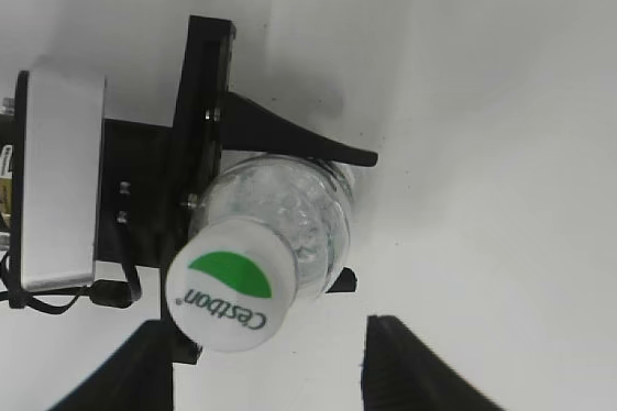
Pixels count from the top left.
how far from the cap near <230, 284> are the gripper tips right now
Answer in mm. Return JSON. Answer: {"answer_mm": 19}
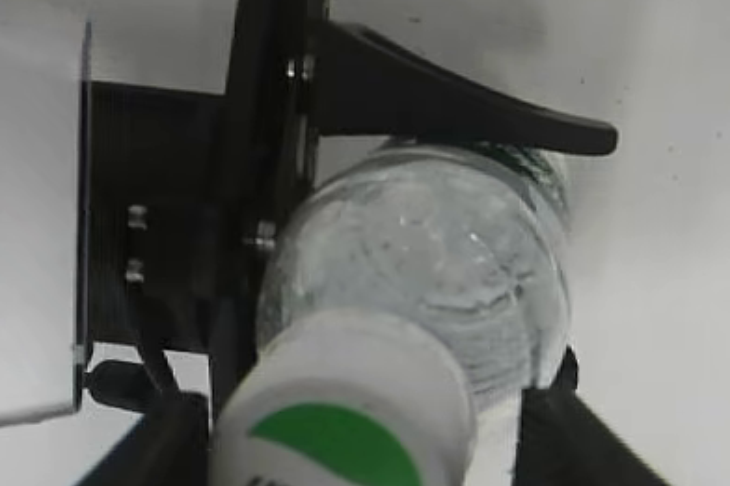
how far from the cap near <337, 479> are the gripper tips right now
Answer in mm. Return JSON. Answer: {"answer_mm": 22}
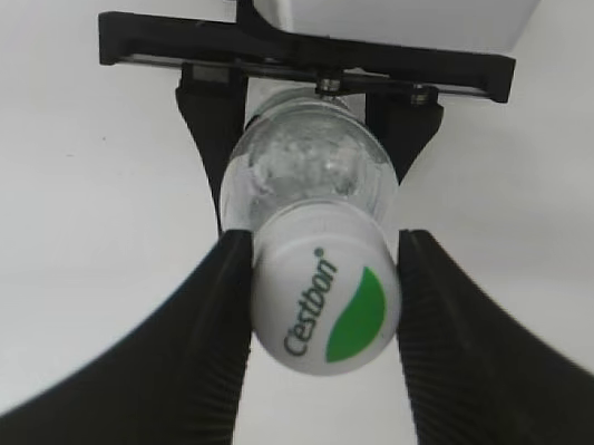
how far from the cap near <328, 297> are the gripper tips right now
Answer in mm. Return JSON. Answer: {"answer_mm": 23}
